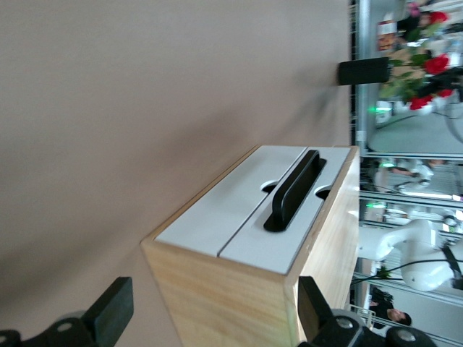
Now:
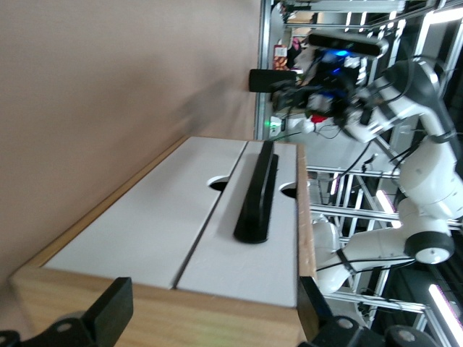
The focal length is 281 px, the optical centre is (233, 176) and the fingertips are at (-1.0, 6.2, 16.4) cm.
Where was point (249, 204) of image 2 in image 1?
[274, 203]
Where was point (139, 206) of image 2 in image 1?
[211, 203]
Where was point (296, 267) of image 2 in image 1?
[298, 250]
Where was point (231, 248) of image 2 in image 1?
[259, 234]
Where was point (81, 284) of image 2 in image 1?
[170, 250]
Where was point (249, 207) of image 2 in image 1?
[274, 206]
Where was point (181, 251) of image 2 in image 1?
[228, 235]
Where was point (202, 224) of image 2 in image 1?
[247, 217]
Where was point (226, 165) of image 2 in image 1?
[281, 171]
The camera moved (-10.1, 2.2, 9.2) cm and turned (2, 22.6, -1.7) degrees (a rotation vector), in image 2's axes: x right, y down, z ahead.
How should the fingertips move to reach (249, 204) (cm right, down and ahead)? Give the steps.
In image 1: (274, 203)
Lens distortion: small
With the camera's turn undone = (274, 203) rotated by (-2, -22.6, 1.7) degrees = (160, 213)
Parallax in x = 160 - 249 = -89 px
Pixels from centre = 160 - 233 = -73 px
Depth = (focal length * move right - pixels from centre * move ahead) / parallax = (281 * (-10.1) - (-73) * 9.2) / (-89) = (-2838.1 - (-671.6)) / (-89) = -2166.5 / (-89) = 24.3 cm
Right of the camera = (x - centre x) * depth / focal length = (249 - 233) * 24.3 / 281 = 1.4 cm
Down from the camera = (y - centre y) * depth / focal length = (204 - 176) * 24.3 / 281 = 2.4 cm
From the fingertips = (right, down, depth) - fingertips = (1.4, 2.4, 24.3) - (-1.0, 6.2, 16.4) = (2.4, -3.8, 7.9) cm
Would closing now pinch that exact spot? no
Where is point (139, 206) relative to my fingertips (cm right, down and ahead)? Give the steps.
In image 1: (211, 203)
Lens distortion: small
With the camera's turn undone = (211, 203) rotated by (-2, -22.6, 1.7) degrees = (88, 214)
Parallax in x = 88 - 139 = -51 px
Pixels from centre = 88 - 233 = -145 px
Depth = (focal length * move right - pixels from centre * move ahead) / parallax = (281 * (-10.1) - (-145) * 9.2) / (-51) = (-2838.1 - (-1334)) / (-51) = -1504.1 / (-51) = 29.5 cm
Right of the camera = (x - centre x) * depth / focal length = (139 - 233) * 29.5 / 281 = -9.9 cm
Down from the camera = (y - centre y) * depth / focal length = (206 - 176) * 29.5 / 281 = 3.1 cm
From the fingertips = (right, down, depth) - fingertips = (-9.9, 3.1, 29.5) - (-1.0, 6.2, 16.4) = (-8.9, -3.1, 13.1) cm
Would closing now pinch that exact spot? no
